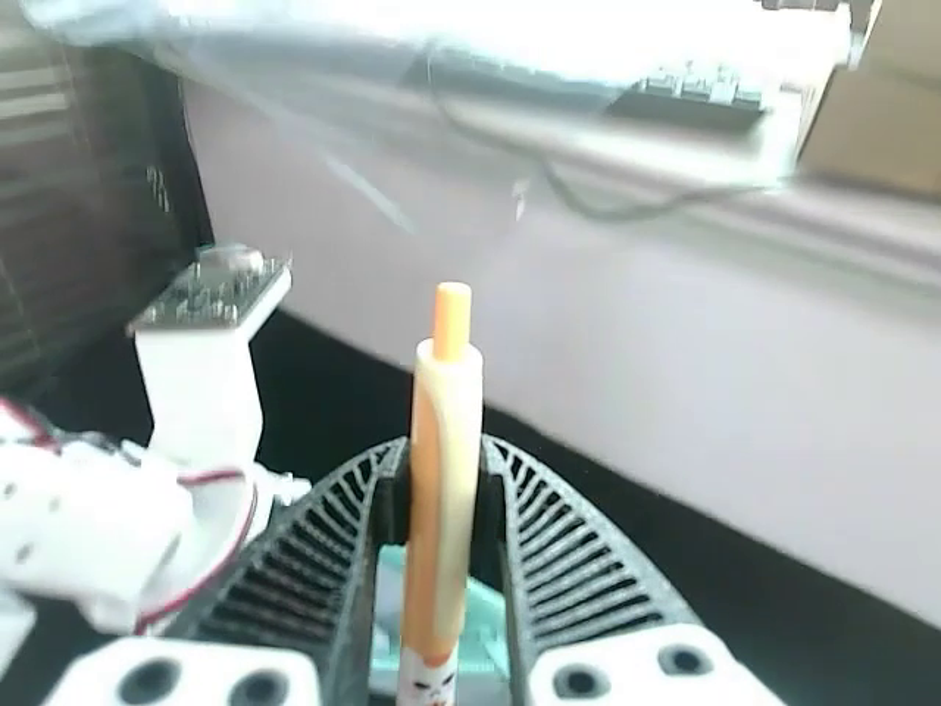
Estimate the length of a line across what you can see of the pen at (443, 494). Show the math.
Real size ~ 1.3 cm
Opposite edges: (409, 493), (475, 496)
Size in the image = sqrt((475 - 409)**2 + (496 - 493)**2) = 66 px
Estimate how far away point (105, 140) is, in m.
0.612
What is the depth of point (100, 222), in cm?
63.7
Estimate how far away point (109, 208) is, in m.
0.638
